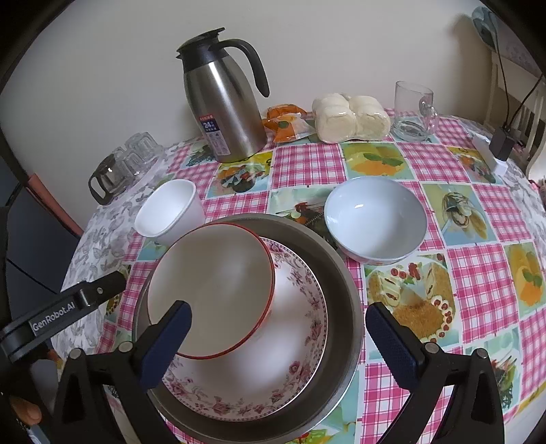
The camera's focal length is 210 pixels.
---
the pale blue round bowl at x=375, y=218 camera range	23.7 centimeters
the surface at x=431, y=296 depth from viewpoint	18.4 centimeters
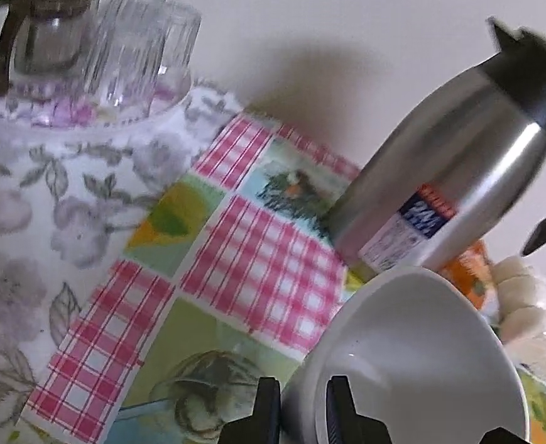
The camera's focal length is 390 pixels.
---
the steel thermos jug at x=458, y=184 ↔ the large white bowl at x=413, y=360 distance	16.7 centimeters
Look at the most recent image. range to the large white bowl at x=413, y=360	16.1 centimeters
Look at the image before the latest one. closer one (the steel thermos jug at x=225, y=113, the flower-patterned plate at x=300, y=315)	The flower-patterned plate
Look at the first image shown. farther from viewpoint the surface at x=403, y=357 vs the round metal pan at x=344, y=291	The round metal pan at x=344, y=291
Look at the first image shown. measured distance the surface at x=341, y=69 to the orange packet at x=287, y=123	24.0 centimeters
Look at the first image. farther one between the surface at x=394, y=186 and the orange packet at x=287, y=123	The orange packet at x=287, y=123
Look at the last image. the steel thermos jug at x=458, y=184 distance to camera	27.4 centimeters
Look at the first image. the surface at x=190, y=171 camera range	43.2 centimeters
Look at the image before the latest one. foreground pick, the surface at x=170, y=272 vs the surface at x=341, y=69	The surface at x=170, y=272
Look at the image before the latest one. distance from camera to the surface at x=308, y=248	19.1 centimeters
